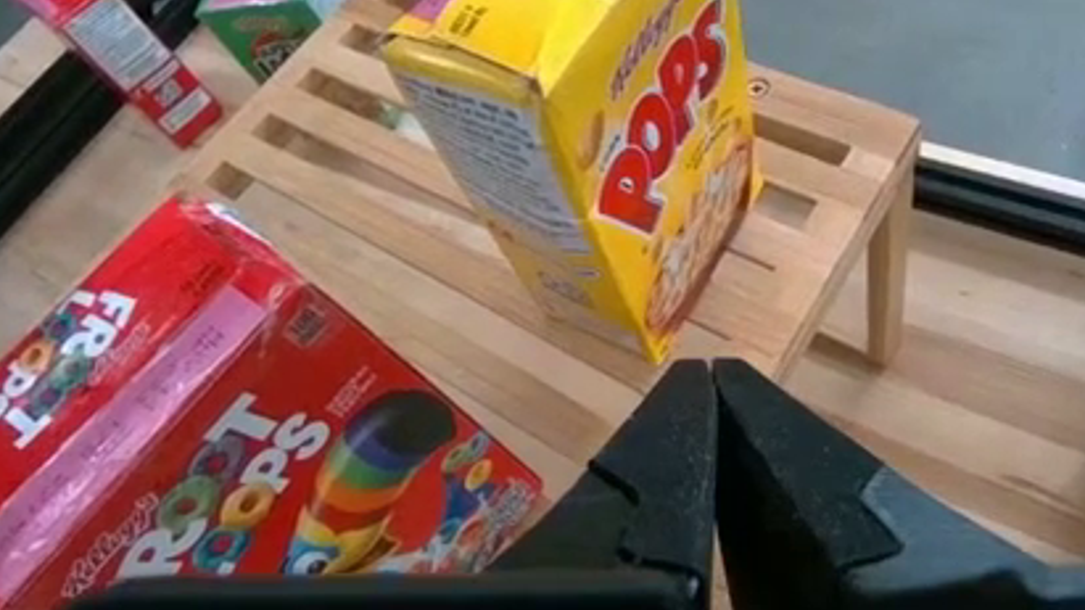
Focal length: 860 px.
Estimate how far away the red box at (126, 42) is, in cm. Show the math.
Actual size ≈ 4.4 cm
Opposite edges: (99, 73), (145, 22)
Apparent size = sqrt((145 - 99)^2 + (73 - 22)^2) = 69 px
Depth = focal length * actual size / apparent size = 860 * 4.4 / 69 = 54.8 cm
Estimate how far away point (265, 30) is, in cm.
49.9
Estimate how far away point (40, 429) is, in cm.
13.7
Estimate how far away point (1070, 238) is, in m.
0.417
